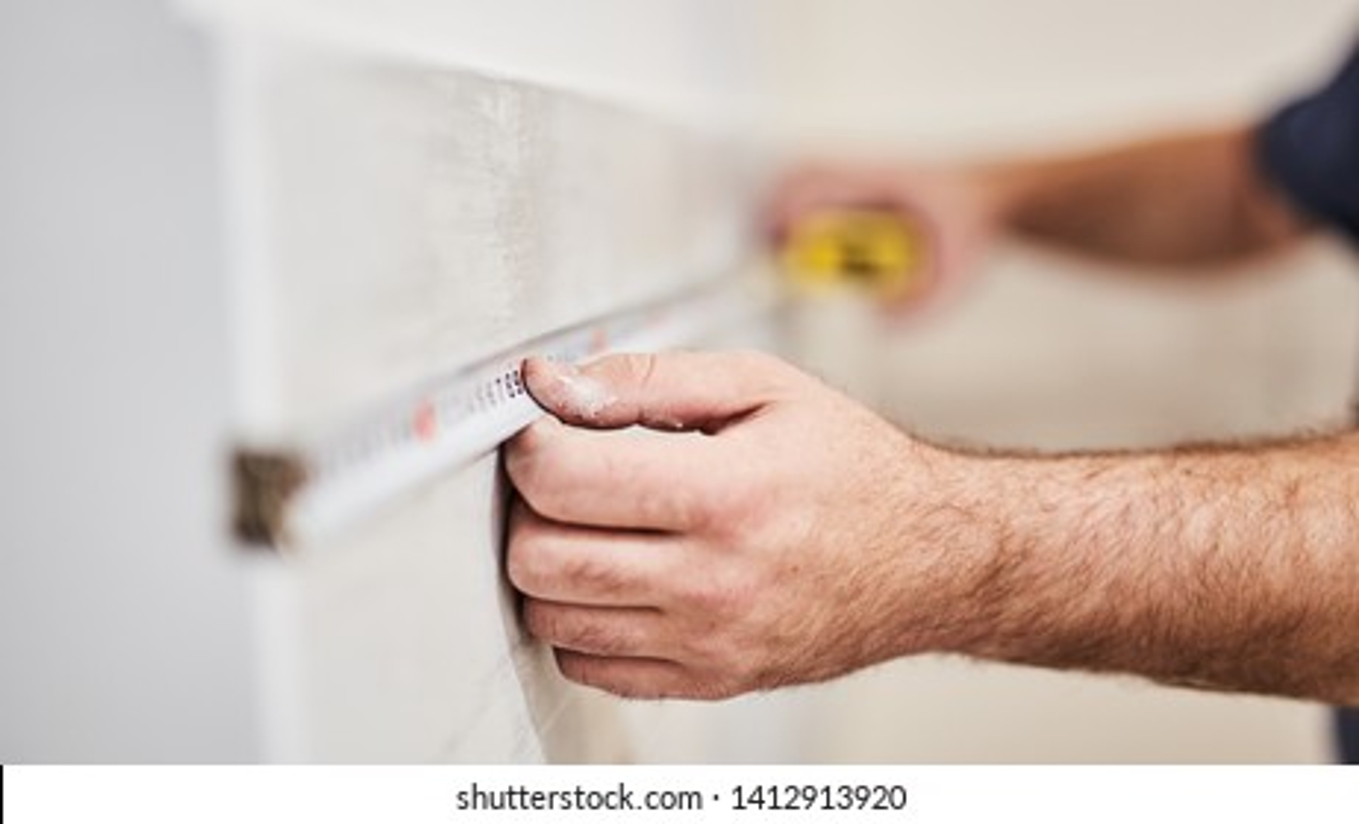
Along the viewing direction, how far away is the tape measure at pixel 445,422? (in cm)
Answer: 92.8 centimetres
